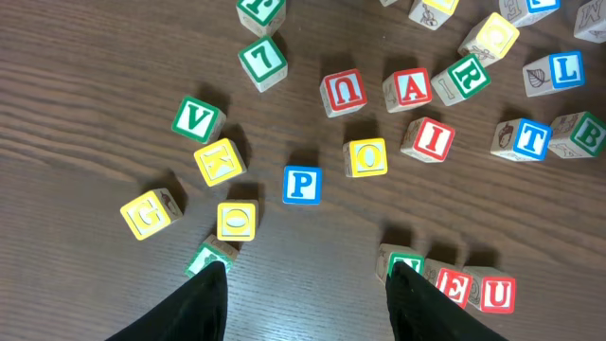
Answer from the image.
<question>How far from the tips of my gripper is the yellow-topped end cube at (237, 212) in millimeters?</question>
<answer>158 mm.</answer>
<question>You're trying to reach the yellow cube at (152, 211). Move left or right?</question>
<answer>Left.</answer>
<question>How far forward, along the gripper's axis, is the yellow cube at (152, 211) from the tips of the jaws in millimeters?</question>
<answer>130 mm.</answer>
